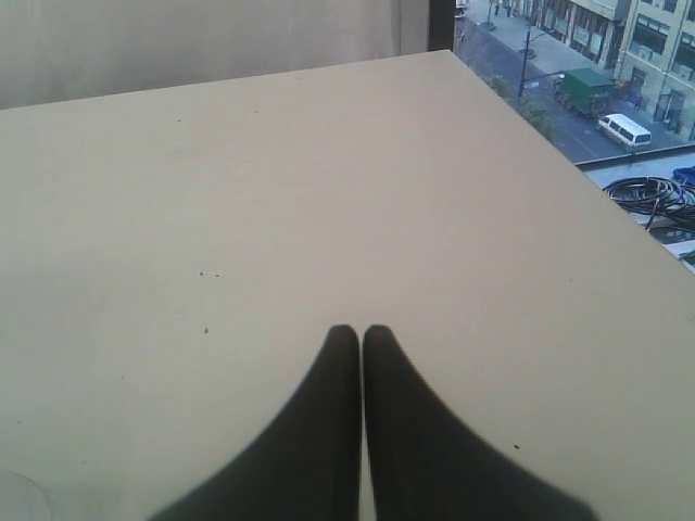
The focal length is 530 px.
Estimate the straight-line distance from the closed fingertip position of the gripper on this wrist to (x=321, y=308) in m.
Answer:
0.251

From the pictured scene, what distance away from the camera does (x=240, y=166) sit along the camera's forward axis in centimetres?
53.4

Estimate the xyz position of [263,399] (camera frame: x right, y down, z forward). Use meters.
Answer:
(-0.048, 0.095, 0.312)

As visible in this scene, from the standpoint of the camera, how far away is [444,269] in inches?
15.68

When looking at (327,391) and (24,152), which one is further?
(24,152)

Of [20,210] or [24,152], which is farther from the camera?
[24,152]

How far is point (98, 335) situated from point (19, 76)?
0.525m

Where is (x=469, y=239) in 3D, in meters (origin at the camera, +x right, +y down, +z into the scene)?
(0.098, 0.002, 0.426)

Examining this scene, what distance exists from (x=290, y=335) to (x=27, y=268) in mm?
223

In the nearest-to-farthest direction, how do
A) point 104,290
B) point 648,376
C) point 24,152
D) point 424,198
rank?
point 648,376 → point 104,290 → point 424,198 → point 24,152

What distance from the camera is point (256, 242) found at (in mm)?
434

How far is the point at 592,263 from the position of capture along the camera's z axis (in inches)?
15.64

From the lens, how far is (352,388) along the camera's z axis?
93 millimetres

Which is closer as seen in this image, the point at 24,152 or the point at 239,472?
the point at 239,472

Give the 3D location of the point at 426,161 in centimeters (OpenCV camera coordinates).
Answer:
(7.9, -7.5, 53.0)

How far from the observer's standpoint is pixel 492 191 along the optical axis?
0.481m

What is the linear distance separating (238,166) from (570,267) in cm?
31.9

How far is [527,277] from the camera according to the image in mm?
388

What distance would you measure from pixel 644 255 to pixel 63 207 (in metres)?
0.484

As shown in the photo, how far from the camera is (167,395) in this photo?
12.49 inches

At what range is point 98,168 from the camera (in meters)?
0.540

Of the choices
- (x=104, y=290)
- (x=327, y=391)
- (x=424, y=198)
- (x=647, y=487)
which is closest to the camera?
(x=327, y=391)

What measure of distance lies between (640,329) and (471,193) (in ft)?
0.597

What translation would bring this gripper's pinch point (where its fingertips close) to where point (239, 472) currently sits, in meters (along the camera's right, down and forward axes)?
(-0.015, -0.004, -0.053)

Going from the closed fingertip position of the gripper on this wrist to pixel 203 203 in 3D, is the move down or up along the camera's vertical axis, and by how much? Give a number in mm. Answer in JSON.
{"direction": "up", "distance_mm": 63}

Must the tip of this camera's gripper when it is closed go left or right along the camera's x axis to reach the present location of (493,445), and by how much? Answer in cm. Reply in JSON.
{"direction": "right", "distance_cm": 7.6}
